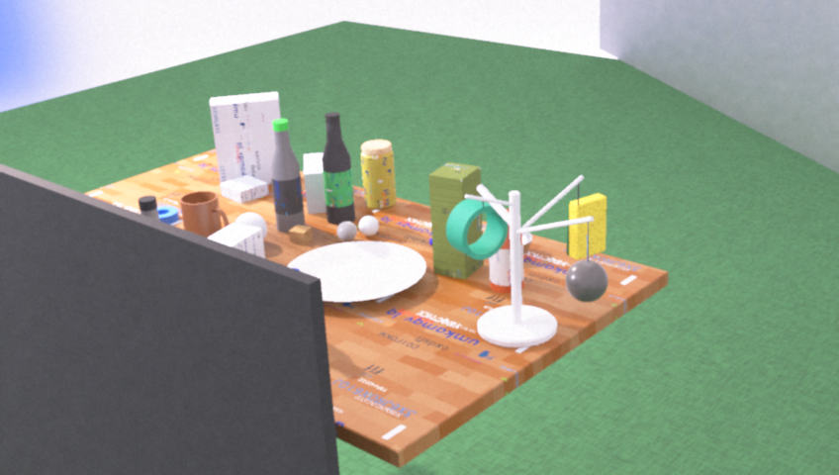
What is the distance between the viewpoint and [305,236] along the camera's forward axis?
7.263ft

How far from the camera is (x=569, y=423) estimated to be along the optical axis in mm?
3105

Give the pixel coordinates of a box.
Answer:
(442, 202)

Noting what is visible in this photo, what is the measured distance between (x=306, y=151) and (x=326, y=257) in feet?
11.218

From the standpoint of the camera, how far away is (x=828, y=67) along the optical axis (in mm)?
4772

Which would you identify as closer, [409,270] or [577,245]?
[577,245]

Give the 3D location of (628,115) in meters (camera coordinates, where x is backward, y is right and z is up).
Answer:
(-5.763, 1.093, 0.638)

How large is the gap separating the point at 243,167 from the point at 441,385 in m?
1.031

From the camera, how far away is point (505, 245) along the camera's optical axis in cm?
192.7

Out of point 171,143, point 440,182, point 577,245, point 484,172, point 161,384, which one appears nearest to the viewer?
point 161,384

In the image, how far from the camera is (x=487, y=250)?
1.868 metres

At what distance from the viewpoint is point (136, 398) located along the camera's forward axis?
66.66 inches

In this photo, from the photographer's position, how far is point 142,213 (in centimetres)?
183.7

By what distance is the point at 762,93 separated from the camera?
5.316 m

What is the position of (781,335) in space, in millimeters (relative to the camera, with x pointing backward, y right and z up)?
(-3504, 1148, -312)

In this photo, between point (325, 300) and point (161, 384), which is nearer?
point (161, 384)

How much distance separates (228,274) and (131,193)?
1225mm

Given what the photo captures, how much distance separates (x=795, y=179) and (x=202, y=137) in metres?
2.969
